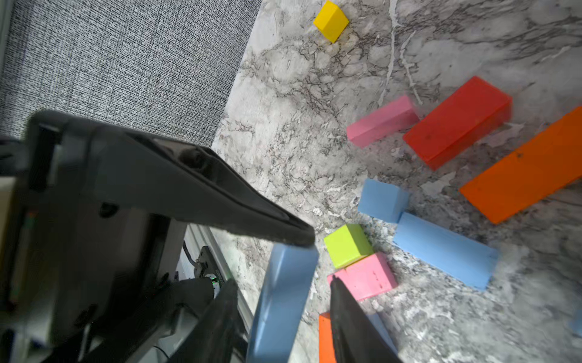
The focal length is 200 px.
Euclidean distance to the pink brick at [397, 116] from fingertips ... 17.0 centimetres.
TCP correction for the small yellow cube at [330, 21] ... 6.1 centimetres to the right and 13.9 centimetres up.
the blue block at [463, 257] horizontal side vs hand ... Right.
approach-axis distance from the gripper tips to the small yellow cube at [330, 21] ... 27.3 centimetres.
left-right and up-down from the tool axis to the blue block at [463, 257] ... 12.8 centimetres to the right and 2.6 centimetres down.
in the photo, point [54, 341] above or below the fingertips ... Below.
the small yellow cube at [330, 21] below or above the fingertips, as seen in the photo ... Above.
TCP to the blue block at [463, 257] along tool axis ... 4.4 centimetres.
